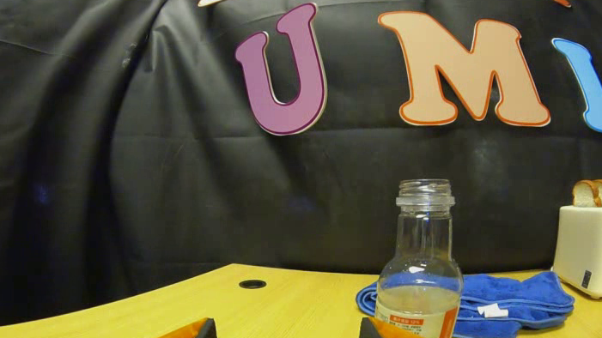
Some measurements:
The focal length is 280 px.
Input: Quick sanity check: the surface at <84, 125> more than 1000 mm out from the camera?
Output: No
Input: Estimate depth: the surface at <229, 315>.
Output: 337 mm
Input: Along the viewing direction, how far away is the surface at <459, 33>?
Output: 459 mm
Input: Which object, the surface at <227, 30> or the surface at <77, 328>, has more distance to the camera?
Output: The surface at <227, 30>
Input: Distance of the surface at <383, 18> from the lens?
Output: 522 mm
Input: For the log: distance between the surface at <227, 30> and the surface at <229, 315>?
Output: 781 mm
